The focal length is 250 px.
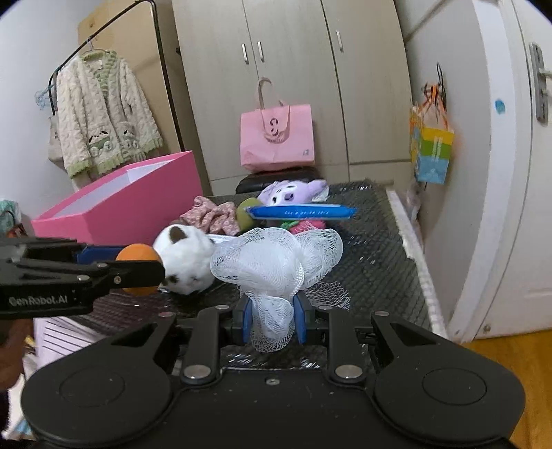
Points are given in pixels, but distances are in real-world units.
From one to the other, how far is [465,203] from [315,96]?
0.758 m

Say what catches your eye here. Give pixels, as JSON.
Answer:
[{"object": "white mesh bath pouf", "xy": [276, 262]}]

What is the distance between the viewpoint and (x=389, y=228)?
30.9 cm

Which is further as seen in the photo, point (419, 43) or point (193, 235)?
point (419, 43)

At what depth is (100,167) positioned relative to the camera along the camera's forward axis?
3.110ft

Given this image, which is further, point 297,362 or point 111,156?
point 111,156

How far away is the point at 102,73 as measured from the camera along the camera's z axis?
2.810 feet

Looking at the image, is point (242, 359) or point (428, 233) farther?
point (428, 233)

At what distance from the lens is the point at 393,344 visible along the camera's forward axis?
0.066 m

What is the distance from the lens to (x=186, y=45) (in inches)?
36.42

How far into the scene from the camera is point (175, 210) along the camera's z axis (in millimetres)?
424

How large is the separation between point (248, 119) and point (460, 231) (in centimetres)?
94.3

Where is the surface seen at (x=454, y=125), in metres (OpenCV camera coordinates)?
(0.579, -0.364, 0.605)

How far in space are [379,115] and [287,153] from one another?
0.473 metres

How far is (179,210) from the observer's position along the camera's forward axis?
43.8cm

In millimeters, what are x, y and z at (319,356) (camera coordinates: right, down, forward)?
(35, 84, 171)

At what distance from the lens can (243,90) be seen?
1.023 metres
